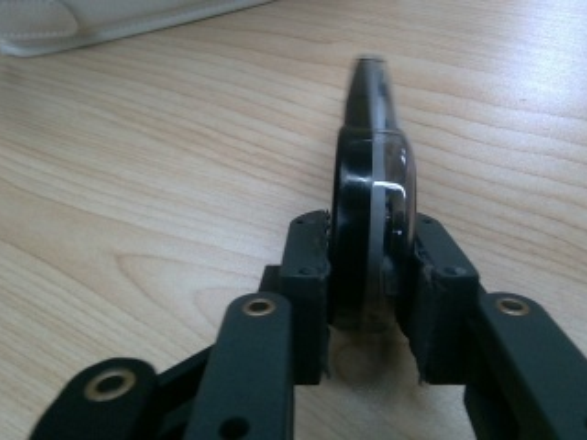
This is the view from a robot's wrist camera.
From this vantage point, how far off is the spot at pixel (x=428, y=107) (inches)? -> 6.0 inches.
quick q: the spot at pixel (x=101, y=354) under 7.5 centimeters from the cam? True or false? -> False.
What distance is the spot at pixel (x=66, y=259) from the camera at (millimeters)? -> 137 millimeters.
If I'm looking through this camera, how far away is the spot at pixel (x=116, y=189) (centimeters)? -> 15.1 centimeters.
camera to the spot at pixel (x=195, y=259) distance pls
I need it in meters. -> 0.130 meters.
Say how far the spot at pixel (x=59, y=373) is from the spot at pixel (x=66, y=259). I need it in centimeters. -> 3.7 centimeters.
